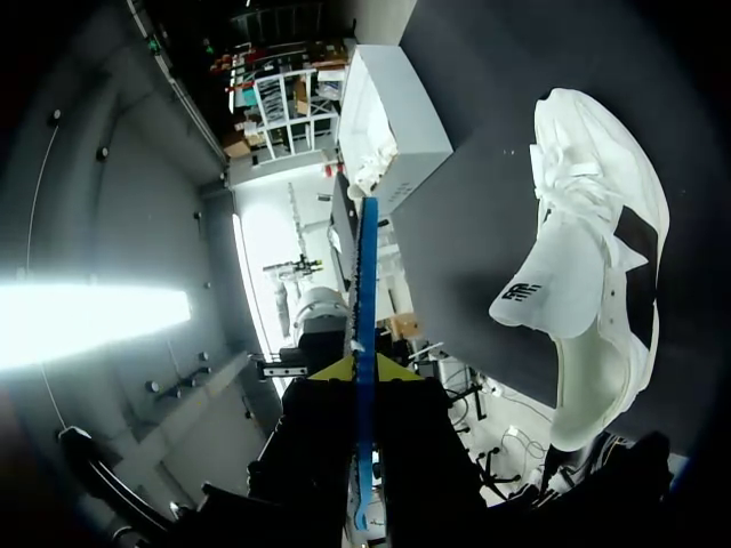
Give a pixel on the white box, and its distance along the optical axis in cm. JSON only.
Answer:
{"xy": [394, 114], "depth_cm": 32.3}

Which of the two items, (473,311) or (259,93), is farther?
(259,93)

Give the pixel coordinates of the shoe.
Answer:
(594, 263)

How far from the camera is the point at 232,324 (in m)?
4.066

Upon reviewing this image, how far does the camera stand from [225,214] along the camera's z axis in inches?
163.72

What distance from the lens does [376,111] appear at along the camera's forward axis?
0.546 meters

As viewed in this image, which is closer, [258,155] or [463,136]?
[463,136]

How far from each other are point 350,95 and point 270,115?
361.2 cm

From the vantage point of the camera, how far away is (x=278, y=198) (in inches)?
178.59

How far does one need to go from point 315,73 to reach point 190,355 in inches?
182.50

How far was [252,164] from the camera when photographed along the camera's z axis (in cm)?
439.7

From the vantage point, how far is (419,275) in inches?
24.59

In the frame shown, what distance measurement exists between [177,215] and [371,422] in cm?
429.2

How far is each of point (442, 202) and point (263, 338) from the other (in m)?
4.678

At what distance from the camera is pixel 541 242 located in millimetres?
118

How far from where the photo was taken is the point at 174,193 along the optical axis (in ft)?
9.250

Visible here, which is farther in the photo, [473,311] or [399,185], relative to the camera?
[399,185]

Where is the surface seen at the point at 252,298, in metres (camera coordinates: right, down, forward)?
(-2.216, 0.570, 4.306)

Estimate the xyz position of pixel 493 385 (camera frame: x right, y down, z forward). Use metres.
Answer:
(0.976, 0.896, 1.520)
